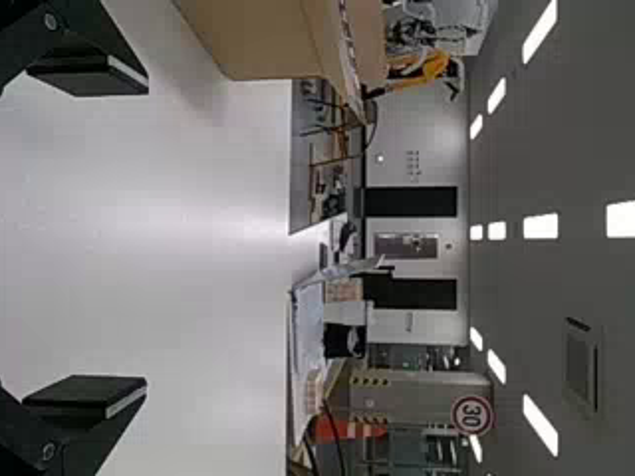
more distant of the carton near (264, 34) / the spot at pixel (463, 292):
The spot at pixel (463, 292)
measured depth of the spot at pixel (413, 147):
34.3 ft
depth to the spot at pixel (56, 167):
0.8 ft
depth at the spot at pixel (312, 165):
15.8 ft
